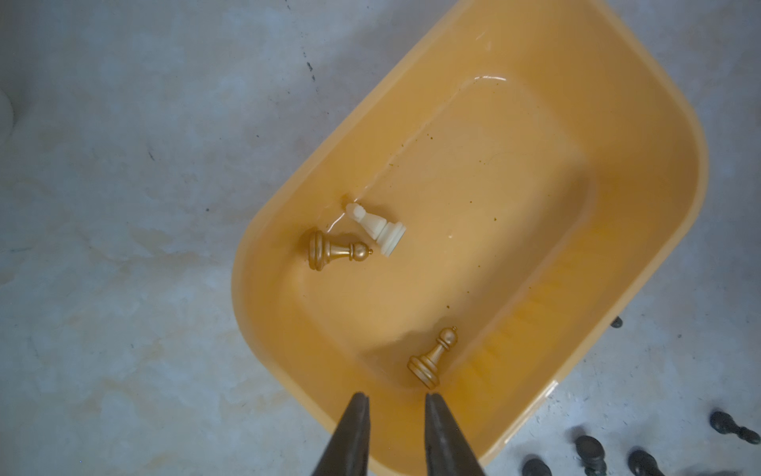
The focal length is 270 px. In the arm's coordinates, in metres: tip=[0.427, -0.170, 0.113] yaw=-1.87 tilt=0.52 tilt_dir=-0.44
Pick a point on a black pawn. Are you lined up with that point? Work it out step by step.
Black pawn: pixel (590, 450)
Going straight down, the gripper lands at: (376, 329)
Gap right in the image: about 0.154 m
Gap up in the image: about -0.083 m
Image right, in the arm's axes = (cos(yaw), sin(yaw)) = (cos(-1.87), sin(-1.87)) = (-0.295, -0.956)
Image up, in the arm's axes = (-sin(yaw), cos(yaw)) = (0.956, -0.295)
Move = gap right * image right + gap up * image up = 0.154 * (-0.295, -0.956) + (-0.083) * (0.956, -0.295) = (-0.125, -0.123) m
Goal = tip + move = (0.427, -0.170) + (-0.125, -0.123) = (0.302, -0.293) m
Distance to move = sqrt((-0.125)^2 + (-0.123)^2) = 0.175 m
Lined up (within 0.02 m)? 0.175 >= 0.02, so no
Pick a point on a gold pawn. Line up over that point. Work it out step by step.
Gold pawn: pixel (421, 364)
Going straight down, the gripper lands at: (376, 329)
Gap right in the image: about 0.031 m
Gap up in the image: about -0.022 m
Image right, in the arm's axes = (cos(yaw), sin(yaw)) = (cos(-1.87), sin(-1.87)) = (-0.295, -0.956)
Image up, in the arm's axes = (-sin(yaw), cos(yaw)) = (0.956, -0.295)
Move = gap right * image right + gap up * image up = 0.031 * (-0.295, -0.956) + (-0.022) * (0.956, -0.295) = (-0.030, -0.023) m
Goal = tip + move = (0.427, -0.170) + (-0.030, -0.023) = (0.397, -0.193) m
Distance to move = sqrt((-0.030)^2 + (-0.023)^2) = 0.038 m
Already lined up (within 0.02 m)? 0.038 >= 0.02, so no
